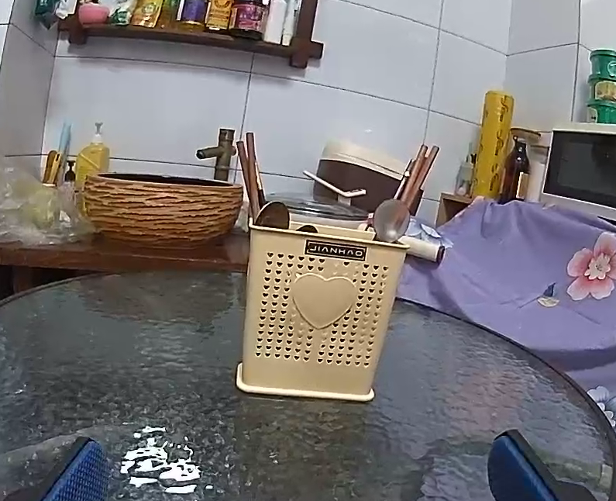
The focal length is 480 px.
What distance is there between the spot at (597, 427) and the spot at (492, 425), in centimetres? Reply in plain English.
My estimate is 14cm.
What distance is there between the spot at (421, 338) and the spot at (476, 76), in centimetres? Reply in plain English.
My estimate is 123cm.
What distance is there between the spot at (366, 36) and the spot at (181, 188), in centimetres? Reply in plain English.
My estimate is 85cm.
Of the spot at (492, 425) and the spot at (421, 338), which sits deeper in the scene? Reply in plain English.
The spot at (421, 338) is further.
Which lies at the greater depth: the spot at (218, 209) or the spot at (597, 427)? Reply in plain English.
Farther: the spot at (218, 209)
